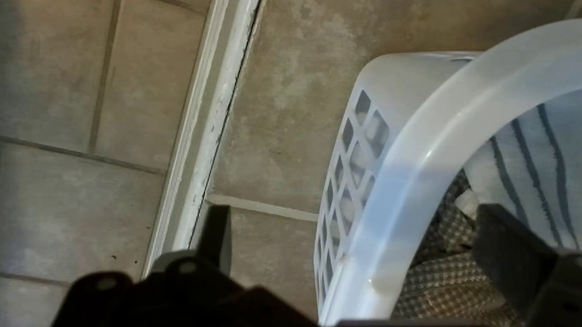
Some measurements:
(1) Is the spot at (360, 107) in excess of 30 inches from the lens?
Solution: no
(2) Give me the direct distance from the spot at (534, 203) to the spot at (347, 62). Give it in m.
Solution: 0.219
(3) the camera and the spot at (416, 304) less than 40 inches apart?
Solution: yes
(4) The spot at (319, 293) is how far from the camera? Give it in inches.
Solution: 17.3
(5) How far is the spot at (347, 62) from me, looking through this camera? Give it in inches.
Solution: 16.9
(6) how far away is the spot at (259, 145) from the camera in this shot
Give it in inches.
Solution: 18.0
